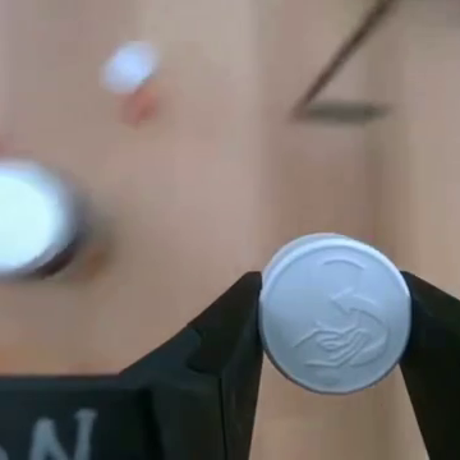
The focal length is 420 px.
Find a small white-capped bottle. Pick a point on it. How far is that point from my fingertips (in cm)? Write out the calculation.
Where the fingertips would meet: pixel (322, 302), depth ≈ 10.9 cm
Small white-capped bottle: pixel (334, 329), depth ≈ 9.2 cm
Forward = object depth − fingertip depth = 9.2 − 10.9 = -1.7 cm
Right of the fingertips ≈ 0.1 cm
Down from the fingertips ≈ 0.3 cm
Total distance = √(forward² + right² + down²) = √((-1.7)² + 0.1² + 0.3²) = 1.7 cm
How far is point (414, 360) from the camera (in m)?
0.08
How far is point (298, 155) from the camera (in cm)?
34.8
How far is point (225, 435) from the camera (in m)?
0.07
